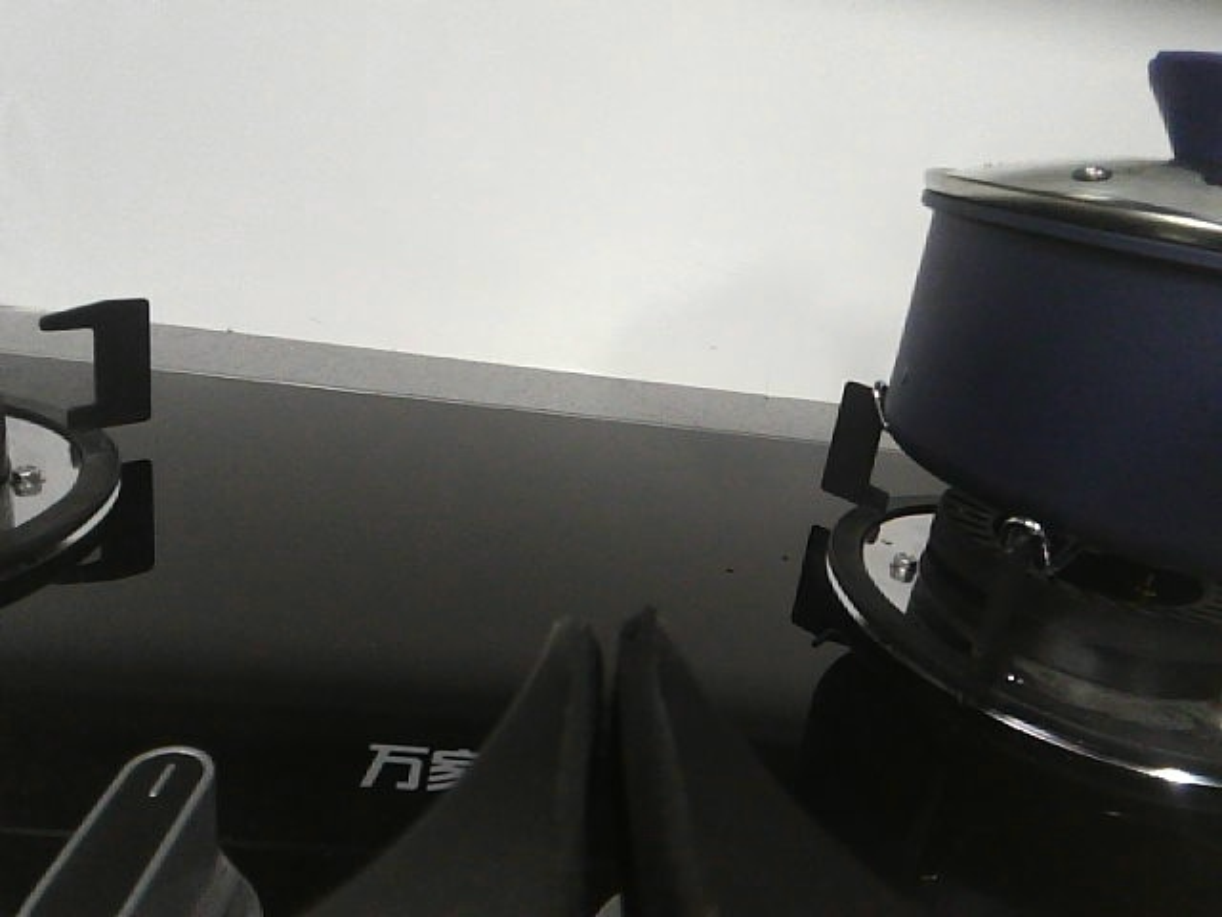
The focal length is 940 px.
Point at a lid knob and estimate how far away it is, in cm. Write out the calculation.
Location: (1186, 77)
Endpoints: (1185, 52), (1185, 163)
Apparent size = 163 - 52 = 111 px
Real size: about 3.3 cm
Depth = focal length * real size / apparent size = 940 * 3.3 / 111 = 27.9 cm
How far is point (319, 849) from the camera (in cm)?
21.1
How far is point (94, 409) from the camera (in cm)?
36.7
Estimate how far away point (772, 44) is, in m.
0.52
